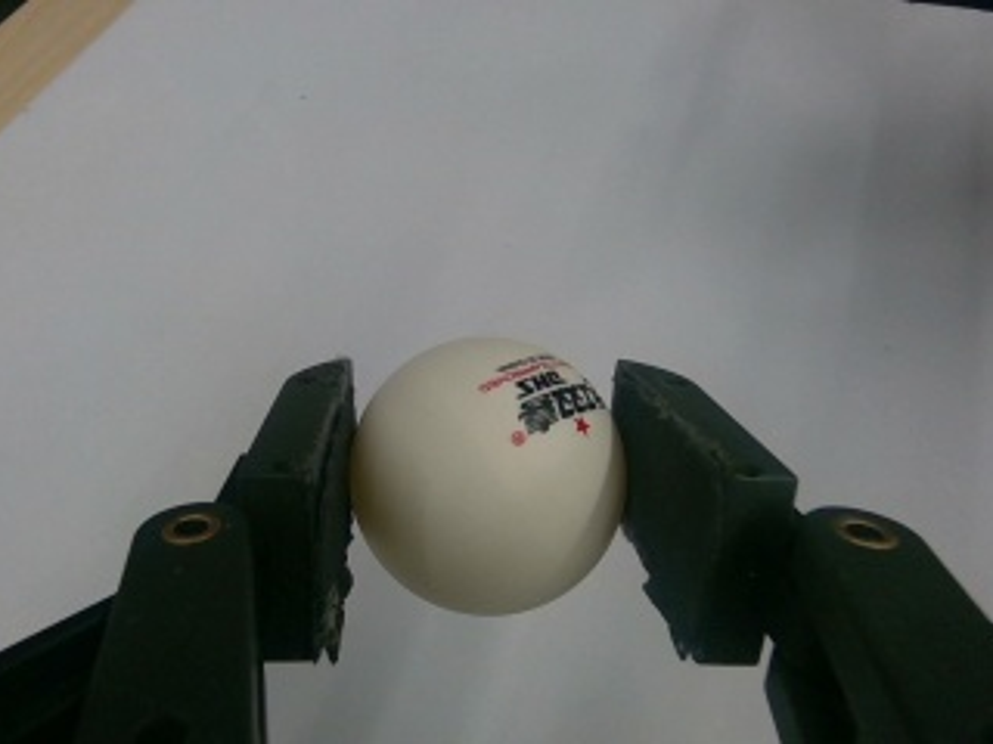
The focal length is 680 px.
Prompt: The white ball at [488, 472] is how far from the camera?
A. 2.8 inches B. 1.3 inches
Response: A. 2.8 inches

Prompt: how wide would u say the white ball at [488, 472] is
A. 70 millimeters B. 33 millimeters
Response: B. 33 millimeters

